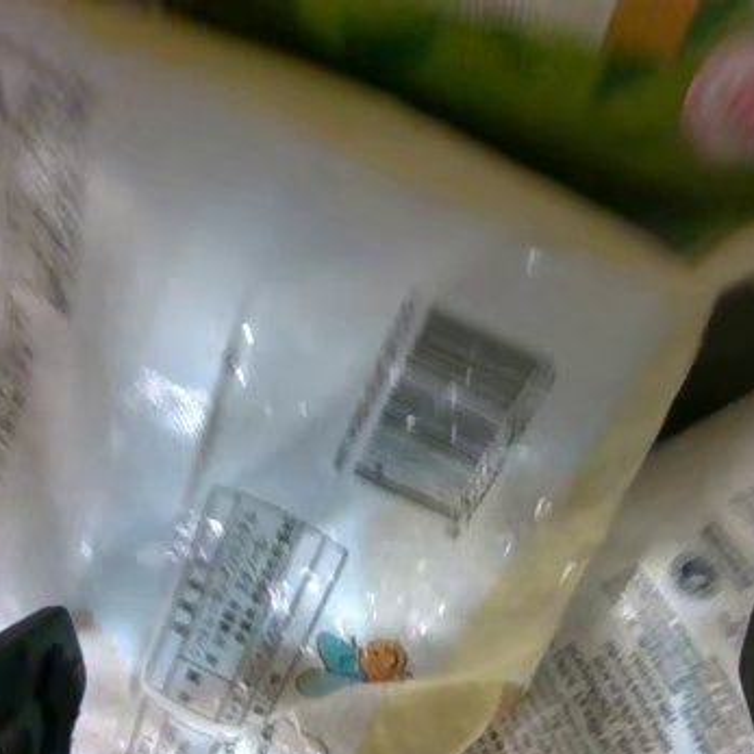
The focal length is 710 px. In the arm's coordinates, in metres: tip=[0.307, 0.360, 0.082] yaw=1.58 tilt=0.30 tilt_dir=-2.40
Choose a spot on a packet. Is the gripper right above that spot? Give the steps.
Packet: at (300, 355)
Where the gripper would land: (425, 604)
Error right in the picture ≈ -0.016 m
Error up in the picture ≈ 0.038 m
Picture right, in the arm's axes = (cos(yaw), sin(yaw)) = (cos(1.58), sin(1.58)) = (-0.009, 1.000)
Picture up, in the arm's axes = (-sin(yaw), cos(yaw)) = (-1.000, -0.009)
Move = error right × picture right + error up × picture up = -0.016 × (-0.009, 1.000) + 0.038 × (-1.000, -0.009) = (-0.038, -0.016) m
Target = tip + move = (0.307, 0.360) + (-0.038, -0.016) = (0.269, 0.344) m
Length of the move = √((-0.038)² + (-0.016)²) = 0.041 m
Lined up (within 0.02 m)? 0.041 ≥ 0.02, so no
